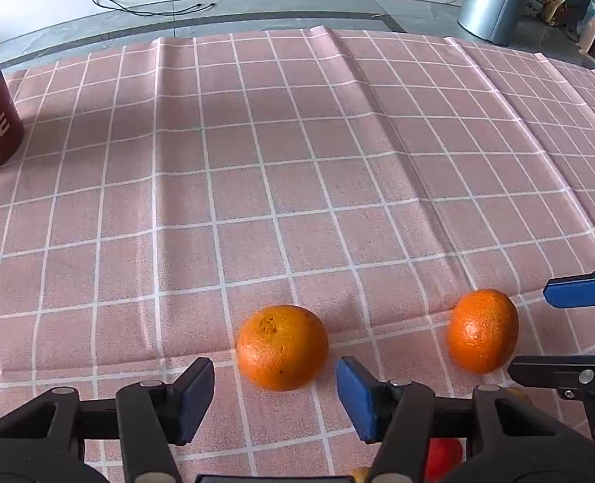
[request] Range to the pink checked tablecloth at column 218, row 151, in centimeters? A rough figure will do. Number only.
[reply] 29
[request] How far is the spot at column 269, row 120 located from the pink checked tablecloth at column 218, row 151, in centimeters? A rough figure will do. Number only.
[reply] 5
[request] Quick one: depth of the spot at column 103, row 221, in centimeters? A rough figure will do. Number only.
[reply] 25
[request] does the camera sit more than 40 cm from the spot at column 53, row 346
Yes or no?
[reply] no
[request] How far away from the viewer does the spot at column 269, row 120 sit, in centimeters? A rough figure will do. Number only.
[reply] 31
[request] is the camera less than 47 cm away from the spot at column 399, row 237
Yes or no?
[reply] yes
